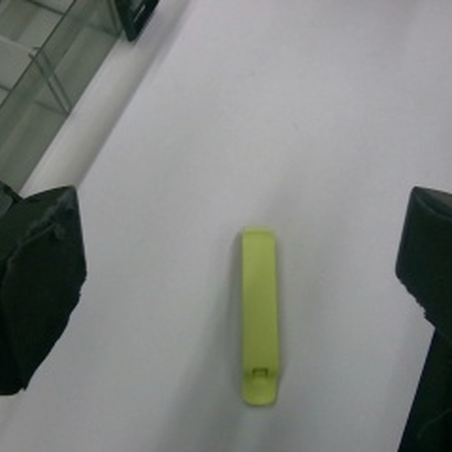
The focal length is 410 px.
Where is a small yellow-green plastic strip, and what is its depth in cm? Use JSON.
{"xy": [260, 315], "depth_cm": 15.4}
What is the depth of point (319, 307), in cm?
16.6
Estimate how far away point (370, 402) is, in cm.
15.6
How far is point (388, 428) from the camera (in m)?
0.153
